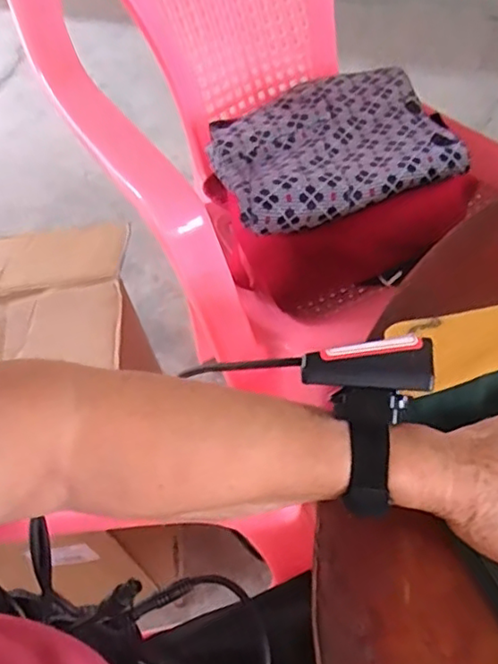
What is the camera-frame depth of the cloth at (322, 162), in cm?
66.1
